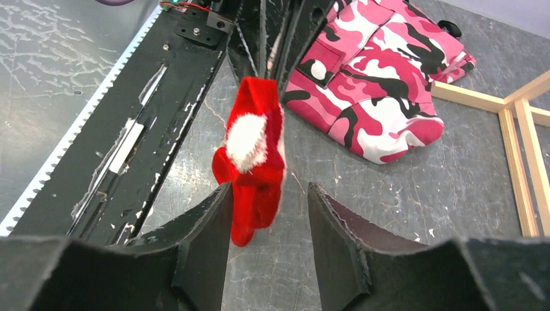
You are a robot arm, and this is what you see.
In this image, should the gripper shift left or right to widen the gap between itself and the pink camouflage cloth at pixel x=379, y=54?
left
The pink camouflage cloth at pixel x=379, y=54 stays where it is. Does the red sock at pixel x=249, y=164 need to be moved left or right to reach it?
right
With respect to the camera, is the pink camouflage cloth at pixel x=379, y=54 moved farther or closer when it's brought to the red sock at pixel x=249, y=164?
closer
